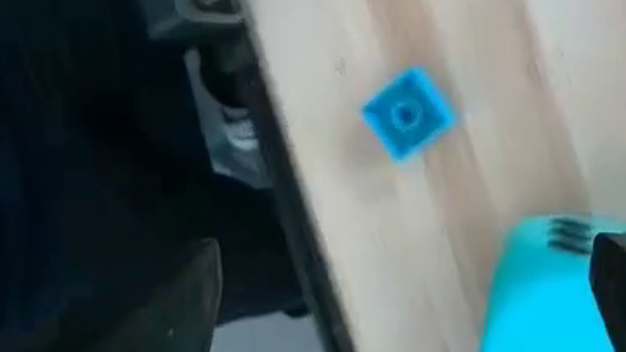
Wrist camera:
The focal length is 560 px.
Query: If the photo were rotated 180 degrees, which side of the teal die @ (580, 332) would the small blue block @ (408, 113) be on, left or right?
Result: Right.
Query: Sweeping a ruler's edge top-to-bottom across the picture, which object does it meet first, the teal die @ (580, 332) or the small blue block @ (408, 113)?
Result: The small blue block.
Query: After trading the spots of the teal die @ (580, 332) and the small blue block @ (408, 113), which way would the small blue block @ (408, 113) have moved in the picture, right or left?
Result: Right.
